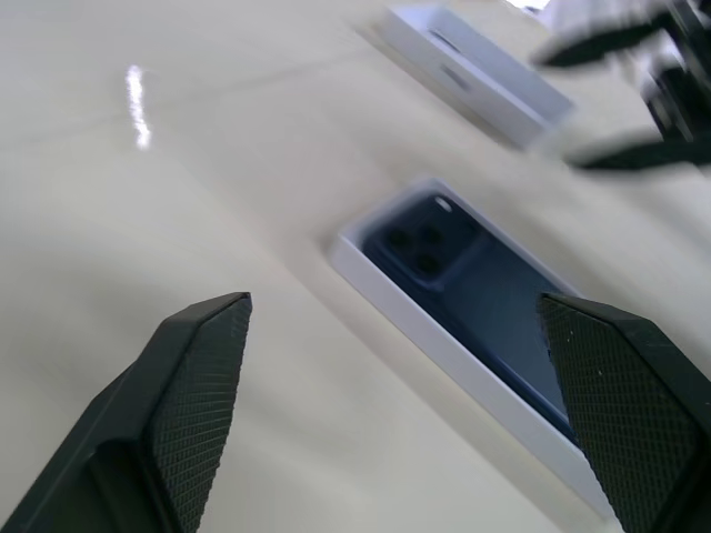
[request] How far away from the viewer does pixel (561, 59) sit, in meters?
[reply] Somewhere near 0.285 meters.
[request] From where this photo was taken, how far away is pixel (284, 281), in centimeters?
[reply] Close to 20.0 centimeters.
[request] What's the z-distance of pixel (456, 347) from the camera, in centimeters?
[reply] Looks like 19.7 centimeters.
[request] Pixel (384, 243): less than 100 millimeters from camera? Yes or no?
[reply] no
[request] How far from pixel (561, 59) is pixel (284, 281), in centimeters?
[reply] About 23.8 centimeters, straight-line.
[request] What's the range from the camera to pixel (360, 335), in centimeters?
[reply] Its depth is about 19.8 centimeters.
